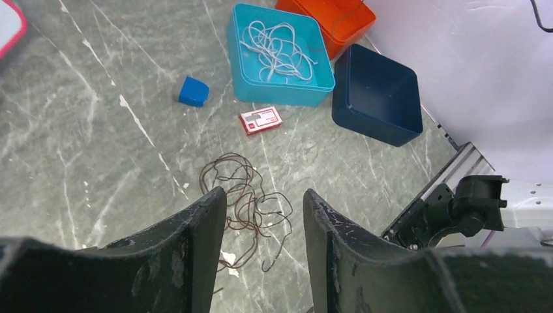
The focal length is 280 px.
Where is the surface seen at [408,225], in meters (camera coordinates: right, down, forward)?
(0.251, 0.128, 0.529)

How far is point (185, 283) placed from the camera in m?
0.083

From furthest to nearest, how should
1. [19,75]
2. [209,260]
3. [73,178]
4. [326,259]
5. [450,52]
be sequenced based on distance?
1. [450,52]
2. [19,75]
3. [73,178]
4. [209,260]
5. [326,259]

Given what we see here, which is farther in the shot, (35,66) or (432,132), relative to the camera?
(432,132)

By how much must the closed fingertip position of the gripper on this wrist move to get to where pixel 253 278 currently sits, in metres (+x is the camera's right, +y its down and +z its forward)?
(-0.026, 0.155, 0.254)

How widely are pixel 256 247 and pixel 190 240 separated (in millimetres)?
350

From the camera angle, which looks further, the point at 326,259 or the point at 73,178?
the point at 73,178

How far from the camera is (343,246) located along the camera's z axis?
7.2 cm

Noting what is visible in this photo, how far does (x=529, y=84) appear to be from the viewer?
0.579m

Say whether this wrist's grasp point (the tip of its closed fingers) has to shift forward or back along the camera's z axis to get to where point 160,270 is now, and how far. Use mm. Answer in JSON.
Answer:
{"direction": "back", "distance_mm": 84}

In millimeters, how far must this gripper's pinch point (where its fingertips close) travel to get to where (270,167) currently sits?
333

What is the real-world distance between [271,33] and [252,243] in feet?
1.380

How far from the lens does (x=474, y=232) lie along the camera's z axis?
0.459 m

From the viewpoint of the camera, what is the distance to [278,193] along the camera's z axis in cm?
46.7

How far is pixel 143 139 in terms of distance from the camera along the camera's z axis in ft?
1.387

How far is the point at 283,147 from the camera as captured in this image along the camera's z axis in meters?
0.508

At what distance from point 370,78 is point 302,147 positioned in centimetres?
27.9

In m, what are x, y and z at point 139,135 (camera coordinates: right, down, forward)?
(-0.205, -0.034, 0.422)

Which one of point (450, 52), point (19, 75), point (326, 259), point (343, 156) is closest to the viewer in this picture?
point (326, 259)

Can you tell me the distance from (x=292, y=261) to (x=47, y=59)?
1.570 feet

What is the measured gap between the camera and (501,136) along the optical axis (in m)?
0.661

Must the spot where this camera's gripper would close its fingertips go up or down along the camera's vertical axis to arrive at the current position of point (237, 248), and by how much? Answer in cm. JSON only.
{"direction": "down", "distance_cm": 11.4}

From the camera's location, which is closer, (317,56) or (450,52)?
(317,56)

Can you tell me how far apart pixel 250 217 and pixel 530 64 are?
2.081 feet

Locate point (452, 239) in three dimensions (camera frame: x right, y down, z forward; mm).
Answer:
(359, 165, 567)

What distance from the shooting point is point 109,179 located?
15.13 inches
